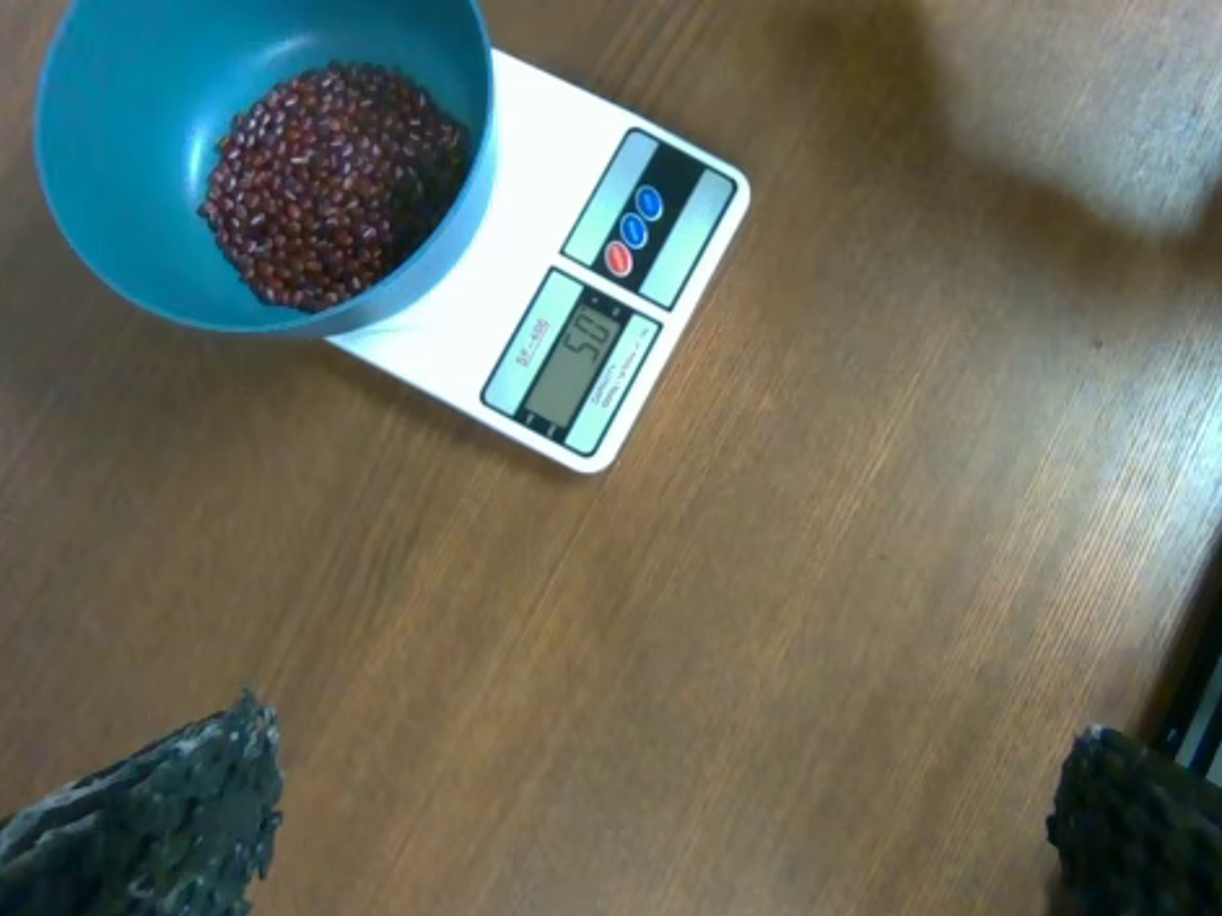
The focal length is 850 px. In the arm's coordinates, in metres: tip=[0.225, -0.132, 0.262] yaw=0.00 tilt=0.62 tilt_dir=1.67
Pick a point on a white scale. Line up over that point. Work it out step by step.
White scale: pixel (538, 338)
Spot straight below the gripper: (721, 645)
Gap right in the picture ≈ -0.079 m
Gap up in the picture ≈ 0.130 m
Picture right, in the arm's axes = (cos(yaw), sin(yaw)) = (cos(0.00), sin(0.00)) = (1.000, 0.000)
Picture up, in the arm's axes = (-sin(yaw), cos(yaw)) = (0.000, 1.000)
Move = gap right × picture right + gap up × picture up = -0.079 × (1.000, 0.000) + 0.130 × (0.000, 1.000) = (-0.079, 0.130) m
New position = tip + move = (0.225, -0.132) + (-0.079, 0.130) = (0.146, -0.002) m
Length of the move = √((-0.079)² + 0.130²) = 0.152 m
Lined up before the move (within 0.02 m)? 0.152 ≥ 0.02, so no
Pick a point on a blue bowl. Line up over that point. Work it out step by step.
Blue bowl: pixel (164, 66)
Spot straight below the gripper: (721, 645)
Gap right in the picture ≈ -0.224 m
Gap up in the picture ≈ 0.229 m
Picture right, in the arm's axes = (cos(yaw), sin(yaw)) = (cos(0.00), sin(0.00)) = (1.000, 0.000)
Picture up, in the arm's axes = (-sin(yaw), cos(yaw)) = (0.000, 1.000)
Move = gap right × picture right + gap up × picture up = -0.224 × (1.000, 0.000) + 0.229 × (0.000, 1.000) = (-0.224, 0.229) m
New position = tip + move = (0.225, -0.132) + (-0.224, 0.229) = (0.001, 0.097) m
Length of the move = √((-0.224)² + 0.229²) = 0.320 m
Lined up before the move (within 0.02 m)? 0.320 ≥ 0.02, so no
